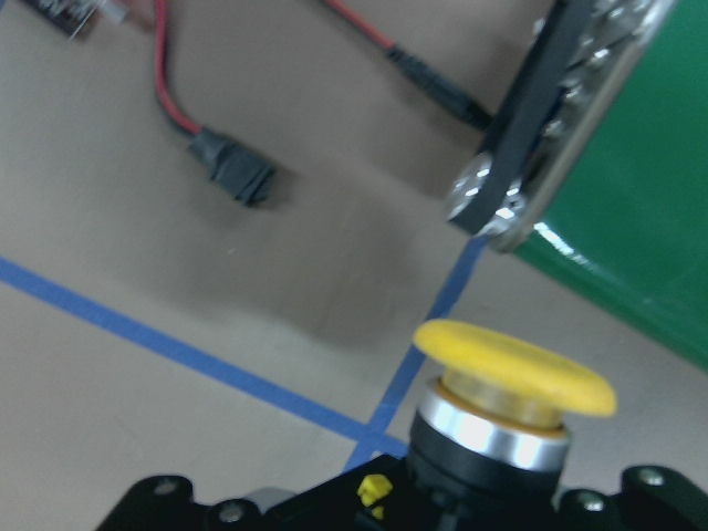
From one end to the other, the yellow button at (514, 365) is roughly 0.05 m.
The distance from the camera to the yellow button at (514, 365) comes out to 0.12 m.
